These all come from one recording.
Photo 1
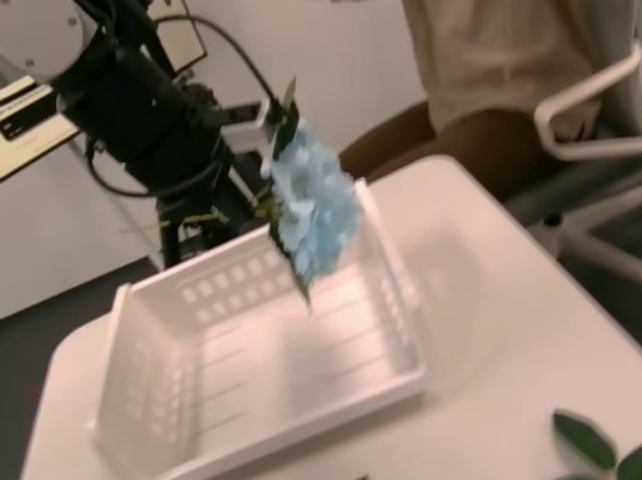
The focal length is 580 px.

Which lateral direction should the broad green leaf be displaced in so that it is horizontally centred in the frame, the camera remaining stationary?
left

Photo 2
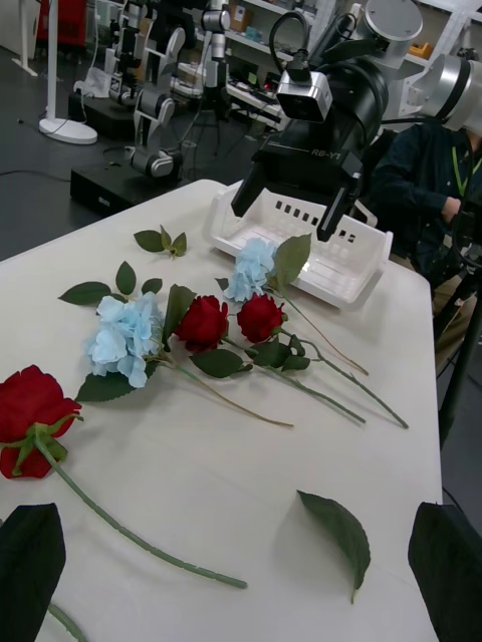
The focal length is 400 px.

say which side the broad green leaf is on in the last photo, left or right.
left

